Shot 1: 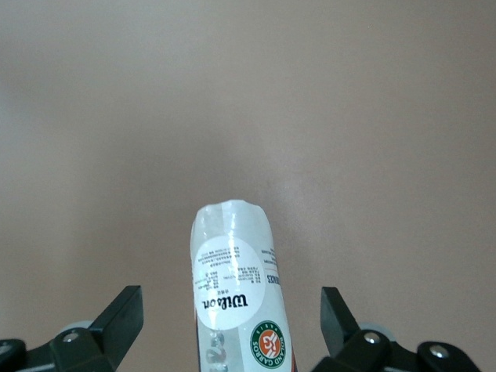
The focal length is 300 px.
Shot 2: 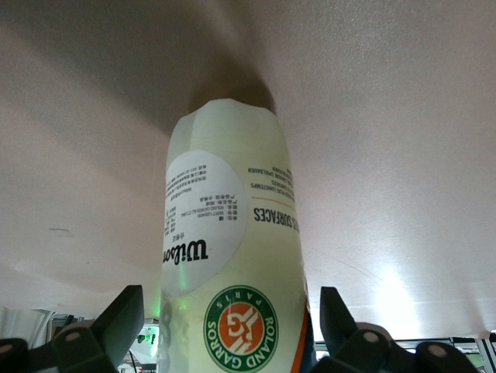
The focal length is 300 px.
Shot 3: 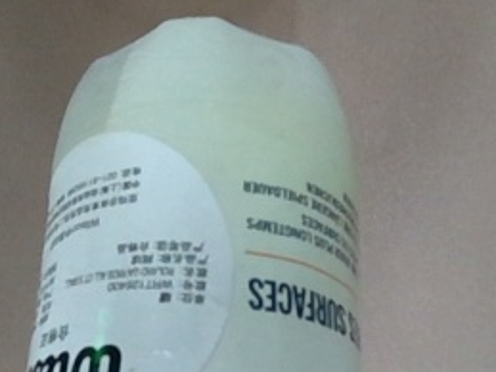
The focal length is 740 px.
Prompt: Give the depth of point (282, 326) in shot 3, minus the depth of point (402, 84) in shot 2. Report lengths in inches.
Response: -1.7 inches.

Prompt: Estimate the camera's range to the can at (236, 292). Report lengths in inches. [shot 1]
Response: ~8.4 inches.

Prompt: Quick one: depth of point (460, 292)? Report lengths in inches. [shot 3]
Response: ~11.7 inches.

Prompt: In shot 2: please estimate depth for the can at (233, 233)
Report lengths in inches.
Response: ~5.1 inches.

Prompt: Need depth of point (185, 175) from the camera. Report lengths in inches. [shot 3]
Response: ~5.4 inches.

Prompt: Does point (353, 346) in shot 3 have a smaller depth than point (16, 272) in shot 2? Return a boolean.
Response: True

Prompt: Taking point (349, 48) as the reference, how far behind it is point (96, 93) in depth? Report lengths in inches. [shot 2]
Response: ~0.9 inches.

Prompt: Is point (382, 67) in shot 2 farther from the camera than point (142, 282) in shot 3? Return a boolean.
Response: True

